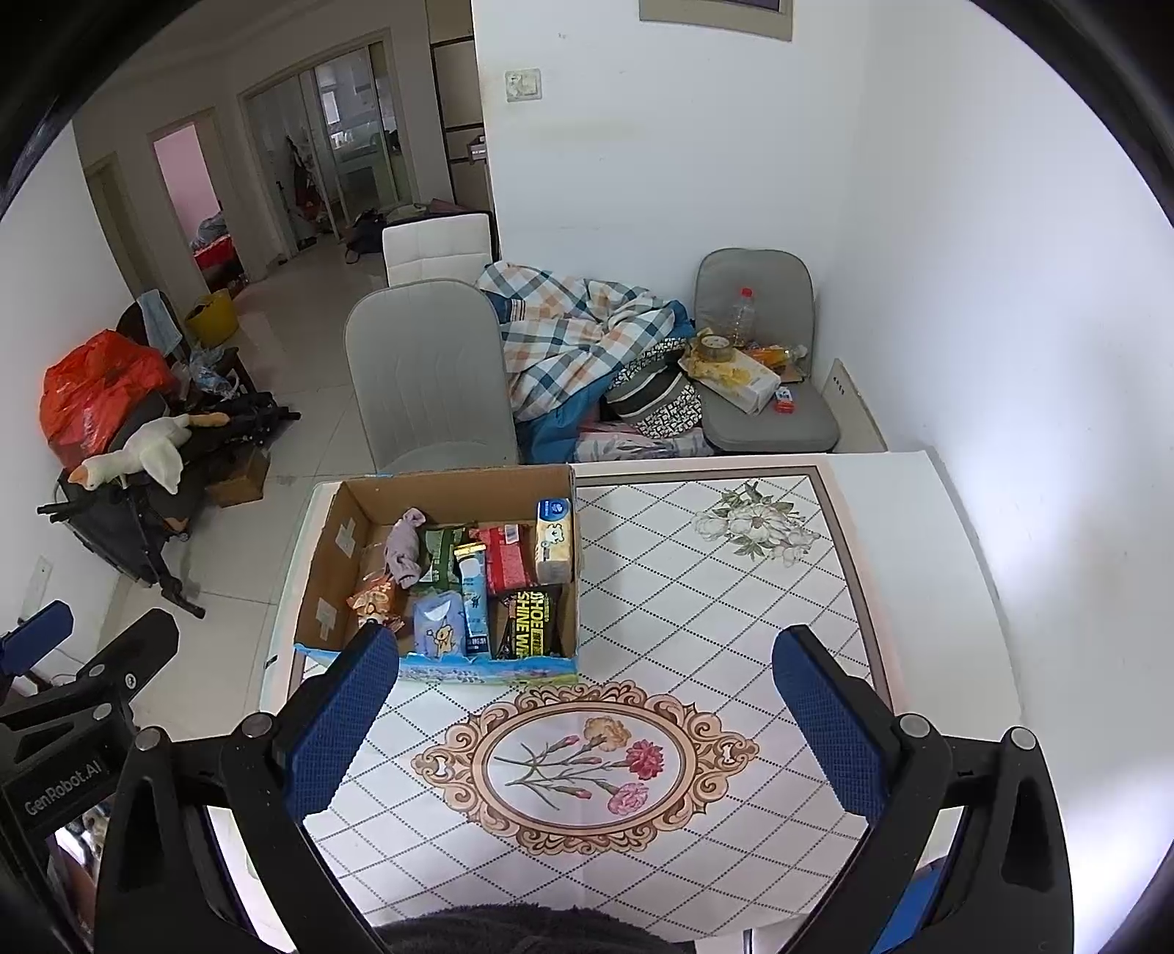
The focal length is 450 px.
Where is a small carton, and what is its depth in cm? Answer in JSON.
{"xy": [552, 539], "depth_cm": 54.0}
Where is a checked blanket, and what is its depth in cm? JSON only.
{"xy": [580, 337], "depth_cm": 112.7}
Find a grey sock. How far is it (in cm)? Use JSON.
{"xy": [406, 546], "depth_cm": 56.9}
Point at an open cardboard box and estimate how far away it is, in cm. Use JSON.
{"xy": [334, 558], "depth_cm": 53.6}
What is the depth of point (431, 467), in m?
1.07
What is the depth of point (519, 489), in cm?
58.8
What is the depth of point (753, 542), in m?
0.61
